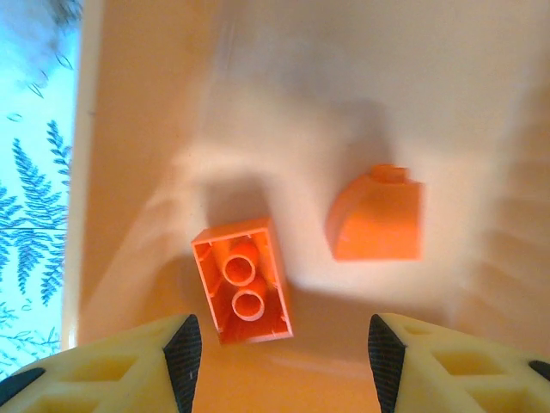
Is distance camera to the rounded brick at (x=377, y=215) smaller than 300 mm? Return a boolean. True
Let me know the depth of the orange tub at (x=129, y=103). Approximately 9.9 cm
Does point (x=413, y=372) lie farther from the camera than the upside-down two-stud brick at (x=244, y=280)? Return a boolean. False
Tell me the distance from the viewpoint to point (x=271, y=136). Approximately 14.5 cm
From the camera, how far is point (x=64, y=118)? Approximately 15.1 cm
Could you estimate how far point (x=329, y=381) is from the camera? Approximately 15.5 cm
